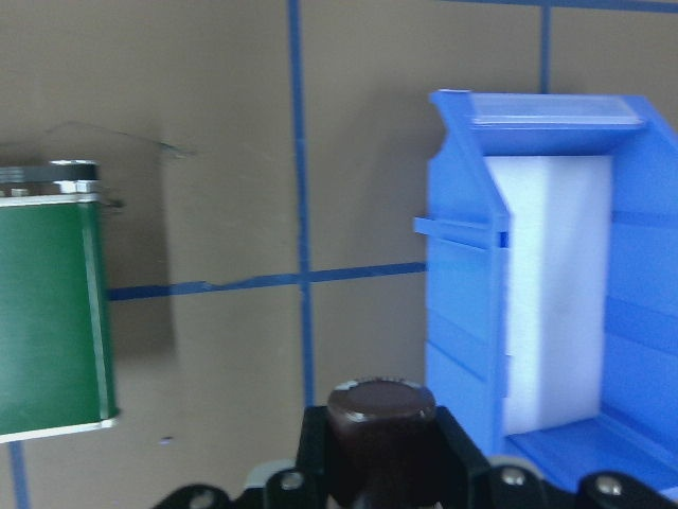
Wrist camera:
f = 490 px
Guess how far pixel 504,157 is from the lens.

43.7 cm

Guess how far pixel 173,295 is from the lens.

39.4 cm

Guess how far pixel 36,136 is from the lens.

35.8 cm

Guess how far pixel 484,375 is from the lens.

36.4 cm

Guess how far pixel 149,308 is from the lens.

39.1 cm

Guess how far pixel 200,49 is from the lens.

37.7 cm

